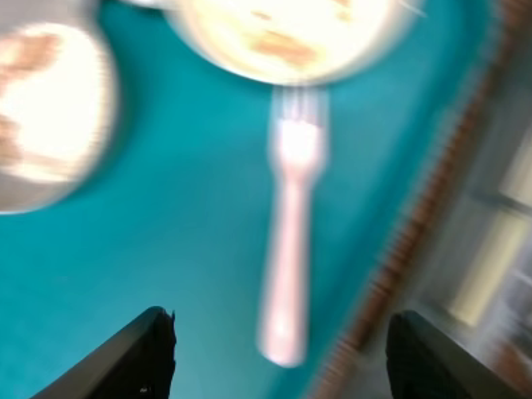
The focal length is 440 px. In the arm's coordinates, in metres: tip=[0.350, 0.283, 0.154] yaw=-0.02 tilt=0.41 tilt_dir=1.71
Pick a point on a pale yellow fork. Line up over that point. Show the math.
Pale yellow fork: at (290, 255)
Where the gripper would land: (298, 228)
Offset right in the picture ≈ -0.005 m
Offset up in the picture ≈ -0.015 m
Picture right, in the arm's axes = (cos(yaw), sin(yaw)) = (cos(-0.02), sin(-0.02)) = (1.000, -0.020)
Picture up, in the arm's axes = (-sin(yaw), cos(yaw)) = (0.020, 1.000)
Move = offset right * picture right + offset up * picture up = -0.005 * (1.000, -0.020) + (-0.015) * (0.020, 1.000) = (-0.005, -0.015) m
Target = tip + move = (0.350, 0.283) + (-0.005, -0.015) = (0.345, 0.268) m
Distance to move = sqrt((-0.005)^2 + (-0.015)^2) = 0.016 m
Already lined up (within 0.02 m)? 0.016 < 0.02, so yes
